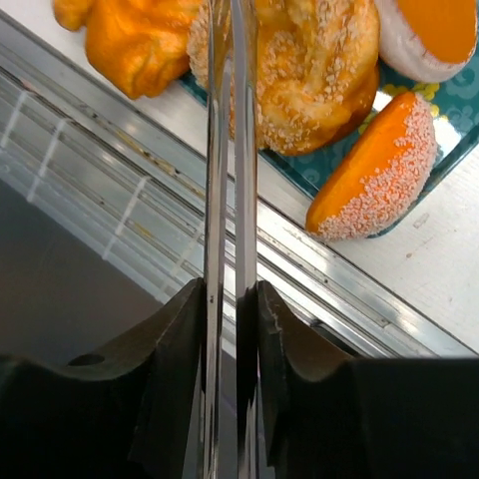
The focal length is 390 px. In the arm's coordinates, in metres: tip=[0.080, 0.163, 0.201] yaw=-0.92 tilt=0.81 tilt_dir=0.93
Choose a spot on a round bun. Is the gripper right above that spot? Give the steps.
Round bun: at (318, 45)
Spot straight below the gripper: (303, 239)
Offset right in the image ~ 0.020 m
Offset up in the image ~ 0.119 m
Image right, in the arm's axes = (cos(yaw), sin(yaw)) = (cos(-0.92), sin(-0.92)) = (0.606, -0.796)
Image up, in the arm's axes = (-sin(yaw), cos(yaw)) = (0.796, 0.606)
Move = offset right * image right + offset up * image up = 0.020 * (0.606, -0.796) + 0.119 * (0.796, 0.606) = (0.107, 0.056) m
Goal = tip + move = (0.080, 0.163) + (0.107, 0.056) = (0.187, 0.219) m
Length of the move = sqrt(0.107**2 + 0.056**2) = 0.121 m
Lined up (within 0.02 m)? 0.121 >= 0.02, so no
